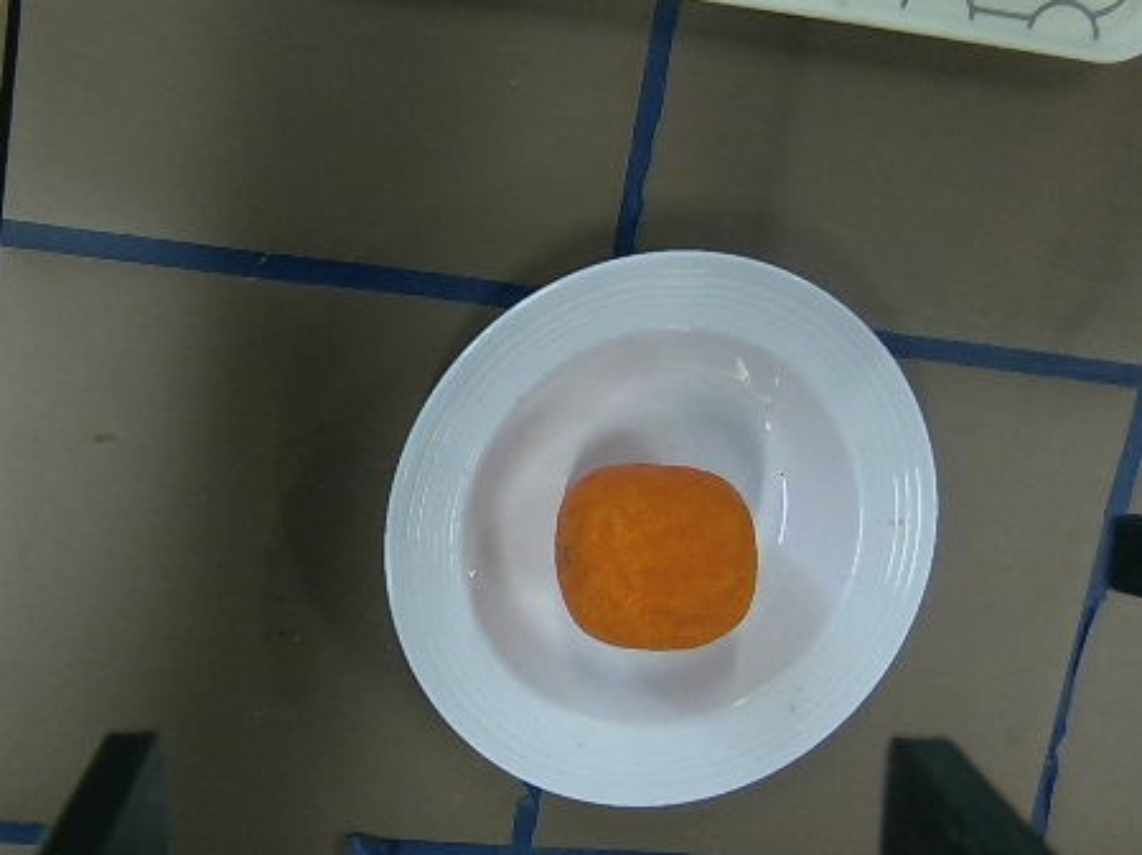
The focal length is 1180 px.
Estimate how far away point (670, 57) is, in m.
0.457
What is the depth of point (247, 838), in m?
0.486
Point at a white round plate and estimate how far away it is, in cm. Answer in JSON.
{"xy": [705, 360], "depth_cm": 46.3}
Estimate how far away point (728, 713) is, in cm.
48.6
